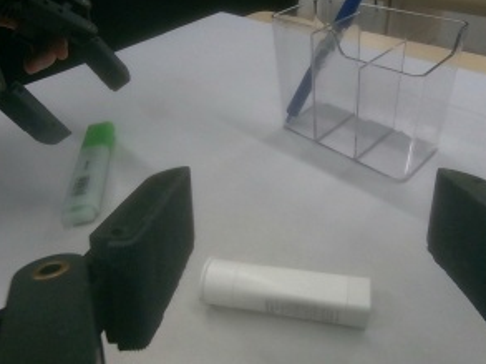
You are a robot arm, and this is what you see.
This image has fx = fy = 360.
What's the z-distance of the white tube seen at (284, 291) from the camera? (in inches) Seen from the camera, the white tube seen at (284, 291) lies at a depth of 7 in.
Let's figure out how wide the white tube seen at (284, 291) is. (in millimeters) Measured across, the white tube seen at (284, 291) comes to 23 mm.
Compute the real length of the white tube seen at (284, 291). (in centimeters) Tip to tip, the white tube seen at (284, 291) measures about 9 cm.
